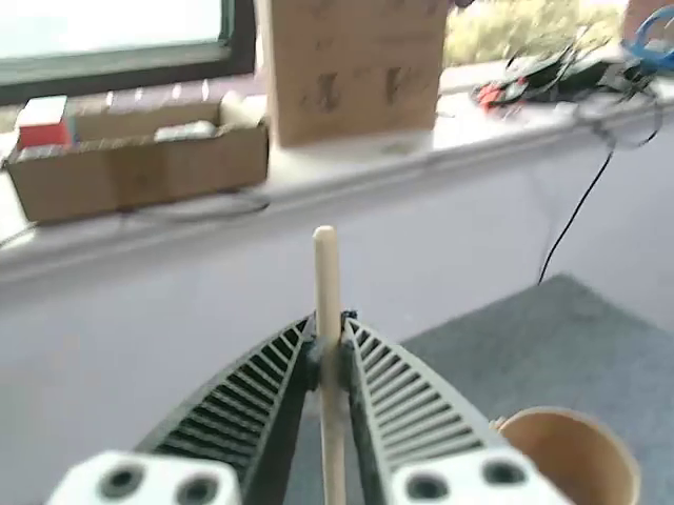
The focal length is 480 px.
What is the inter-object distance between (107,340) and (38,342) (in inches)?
2.17

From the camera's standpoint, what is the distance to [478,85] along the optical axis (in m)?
0.653

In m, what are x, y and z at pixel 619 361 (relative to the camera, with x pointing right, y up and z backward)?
(0.359, -0.141, -0.588)

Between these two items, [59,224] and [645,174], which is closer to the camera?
[59,224]

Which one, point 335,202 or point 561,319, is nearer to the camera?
point 335,202

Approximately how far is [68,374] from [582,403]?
53.0 centimetres

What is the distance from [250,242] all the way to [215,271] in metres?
0.043

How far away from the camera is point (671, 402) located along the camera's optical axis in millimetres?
533

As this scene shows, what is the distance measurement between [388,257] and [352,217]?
0.080 m

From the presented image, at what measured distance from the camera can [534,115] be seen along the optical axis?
57.0 cm

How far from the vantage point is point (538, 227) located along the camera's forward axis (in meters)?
0.641

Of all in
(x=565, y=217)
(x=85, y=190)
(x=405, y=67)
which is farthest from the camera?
(x=565, y=217)

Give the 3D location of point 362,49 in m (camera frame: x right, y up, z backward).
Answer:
(0.033, 0.186, -0.454)

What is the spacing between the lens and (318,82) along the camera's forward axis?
1.504 feet

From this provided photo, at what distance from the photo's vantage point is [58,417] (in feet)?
1.487

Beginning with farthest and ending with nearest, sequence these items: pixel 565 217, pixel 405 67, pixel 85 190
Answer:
pixel 565 217, pixel 405 67, pixel 85 190

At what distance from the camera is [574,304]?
679mm

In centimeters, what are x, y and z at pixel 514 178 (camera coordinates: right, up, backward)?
(22.2, 8.1, -57.1)

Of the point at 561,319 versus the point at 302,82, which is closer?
the point at 302,82

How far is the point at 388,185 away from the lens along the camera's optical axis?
0.492m

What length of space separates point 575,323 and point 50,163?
631mm

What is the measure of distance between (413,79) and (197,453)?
0.467 metres

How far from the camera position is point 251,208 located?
0.416 meters
